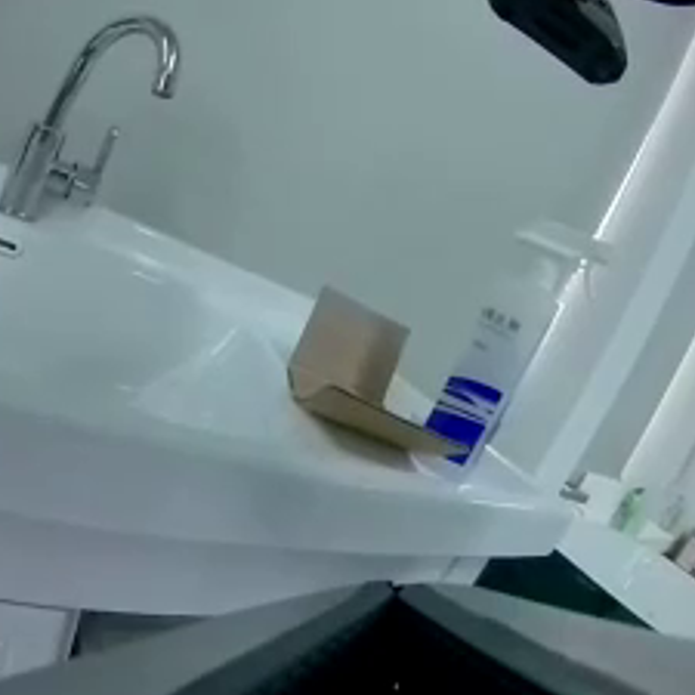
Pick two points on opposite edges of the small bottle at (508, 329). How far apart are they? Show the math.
Physical size ≈ 22.1 cm
Endpoints: (440, 434), (573, 229)
Apparent size = √((573 − 440)² + (434 − 229)²) = 244 px
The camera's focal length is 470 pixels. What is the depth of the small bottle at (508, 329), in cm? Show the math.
Distance = focal length × physical size ÷ apparent size = 470 × 22.1 ÷ 244 = 42.6 cm
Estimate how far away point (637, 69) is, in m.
1.212
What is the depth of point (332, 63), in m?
0.784
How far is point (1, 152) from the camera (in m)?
0.559
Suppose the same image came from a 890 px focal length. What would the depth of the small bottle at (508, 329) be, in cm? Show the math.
Distance = focal length × physical size ÷ apparent size = 890 × 22.1 ÷ 244 = 80.6 cm
